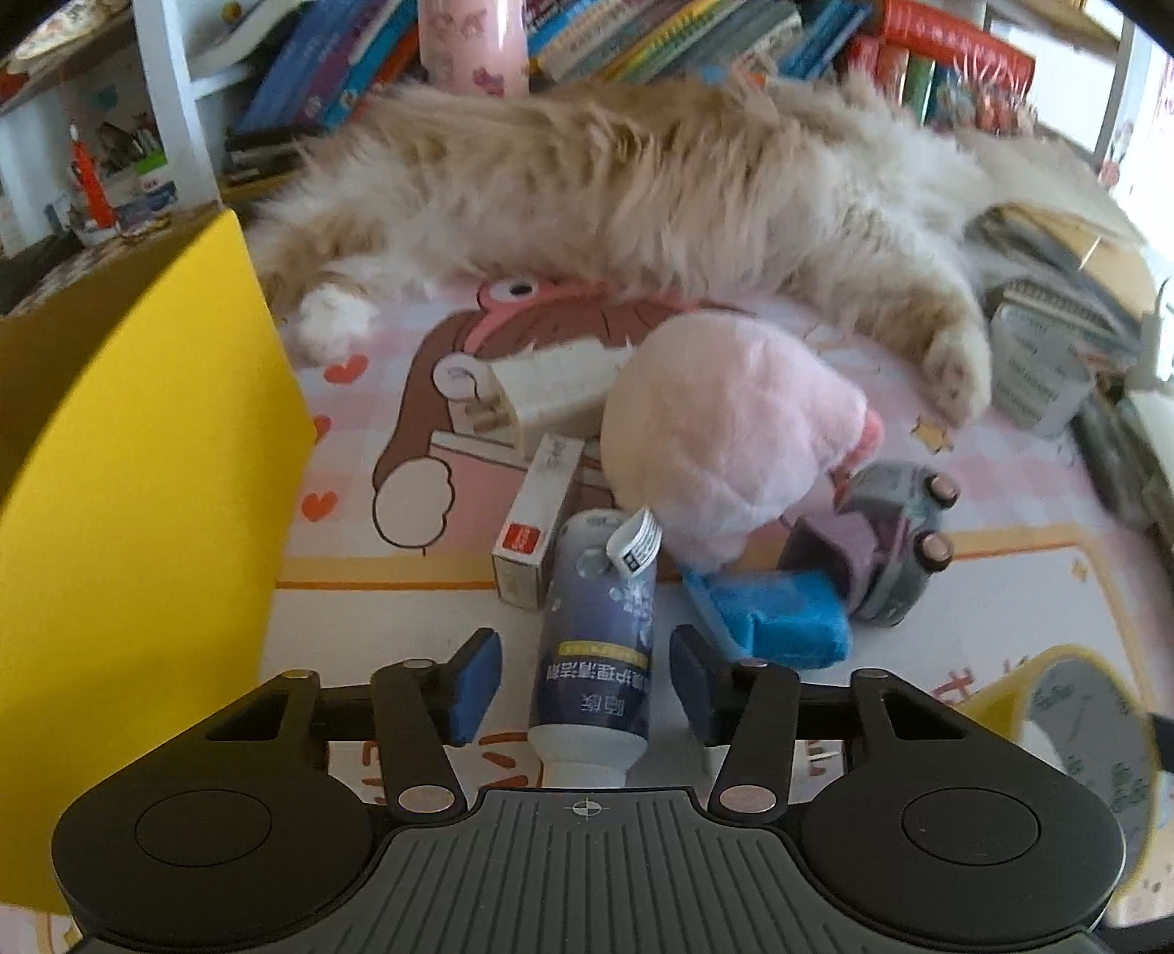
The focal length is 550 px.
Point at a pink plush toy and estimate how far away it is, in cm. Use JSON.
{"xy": [723, 419], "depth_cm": 14.2}
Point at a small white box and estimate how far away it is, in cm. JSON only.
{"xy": [523, 551], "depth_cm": 16.5}
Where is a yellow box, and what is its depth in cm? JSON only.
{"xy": [156, 432], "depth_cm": 11.3}
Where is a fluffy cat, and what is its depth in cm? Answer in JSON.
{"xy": [687, 187], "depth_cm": 25.3}
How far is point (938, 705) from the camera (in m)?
0.074
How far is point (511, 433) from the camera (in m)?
0.235
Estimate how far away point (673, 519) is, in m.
0.159
